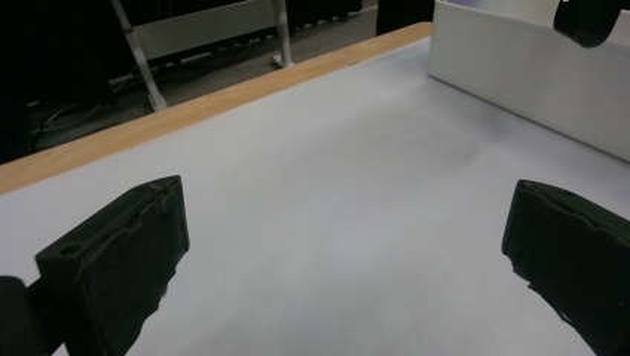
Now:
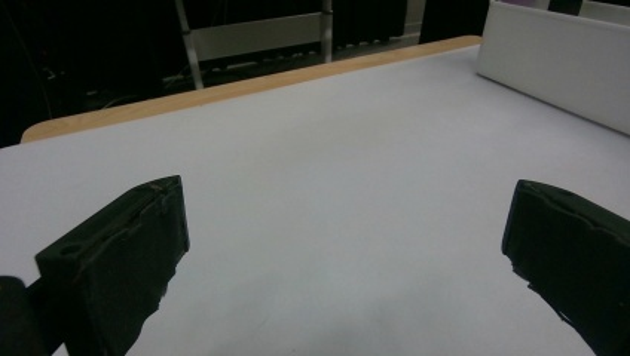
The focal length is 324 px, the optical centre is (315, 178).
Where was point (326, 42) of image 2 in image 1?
[282, 26]
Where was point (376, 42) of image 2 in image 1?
[335, 19]
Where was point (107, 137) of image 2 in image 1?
[21, 204]
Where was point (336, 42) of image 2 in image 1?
[293, 24]
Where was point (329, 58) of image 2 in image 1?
[287, 44]
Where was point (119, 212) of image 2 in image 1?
on the gripper
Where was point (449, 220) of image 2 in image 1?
[403, 273]
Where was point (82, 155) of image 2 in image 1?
out of view
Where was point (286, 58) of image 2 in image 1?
[242, 45]
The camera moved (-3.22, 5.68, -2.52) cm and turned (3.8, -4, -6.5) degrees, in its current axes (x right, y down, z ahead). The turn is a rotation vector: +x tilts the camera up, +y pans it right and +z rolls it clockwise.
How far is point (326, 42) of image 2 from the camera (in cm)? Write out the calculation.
Same point in image 1: (282, 26)
Lens distortion: small
With the camera's turn undone = (282, 26) rotated by (-3.8, 4, 6.5) degrees = (321, 50)
Parallax in y = 50 − 42 = 8 px, too small to triangulate
Depth ≈ 184.4 cm
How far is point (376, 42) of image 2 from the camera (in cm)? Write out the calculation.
Same point in image 1: (335, 19)
Lens distortion: small
With the camera's turn undone = (335, 19) rotated by (-3.8, 4, 6.5) degrees = (373, 48)
Parallax in y = 48 − 42 = 6 px, too small to triangulate
Depth ≈ 261.0 cm
